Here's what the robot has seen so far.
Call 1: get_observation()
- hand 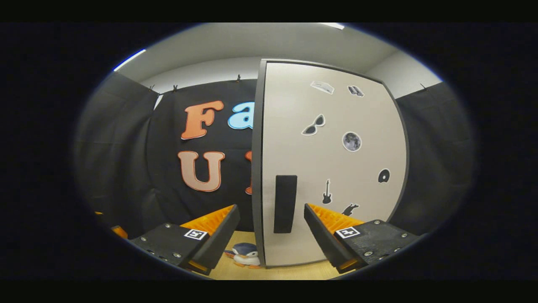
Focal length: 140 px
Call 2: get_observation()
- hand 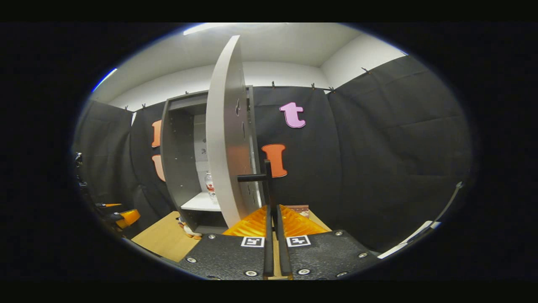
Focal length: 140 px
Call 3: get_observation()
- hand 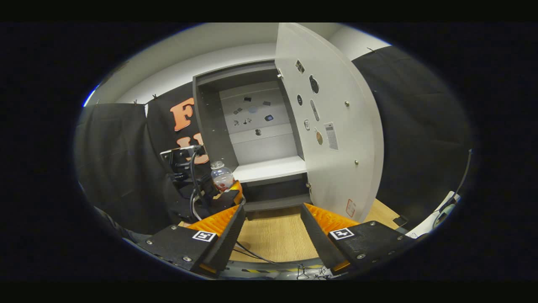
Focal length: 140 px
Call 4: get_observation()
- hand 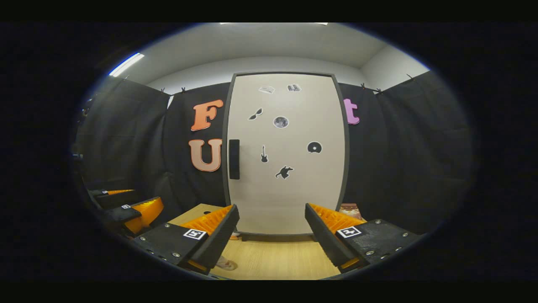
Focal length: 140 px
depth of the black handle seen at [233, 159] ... 34 cm
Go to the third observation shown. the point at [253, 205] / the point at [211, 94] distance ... 29 cm
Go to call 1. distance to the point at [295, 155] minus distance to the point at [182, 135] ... -48 cm
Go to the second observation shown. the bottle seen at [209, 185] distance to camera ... 22 cm
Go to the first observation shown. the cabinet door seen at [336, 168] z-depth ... 23 cm
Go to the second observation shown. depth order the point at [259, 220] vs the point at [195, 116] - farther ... the point at [195, 116]
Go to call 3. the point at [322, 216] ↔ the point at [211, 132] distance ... 22 cm
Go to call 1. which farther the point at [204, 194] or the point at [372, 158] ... the point at [204, 194]
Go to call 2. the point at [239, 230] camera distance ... 8 cm
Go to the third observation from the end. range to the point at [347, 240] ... 5 cm
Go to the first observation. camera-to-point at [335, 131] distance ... 23 cm
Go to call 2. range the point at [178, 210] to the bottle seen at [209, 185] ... 8 cm
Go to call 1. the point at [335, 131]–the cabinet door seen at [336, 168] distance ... 8 cm
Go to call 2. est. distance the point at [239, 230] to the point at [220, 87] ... 11 cm
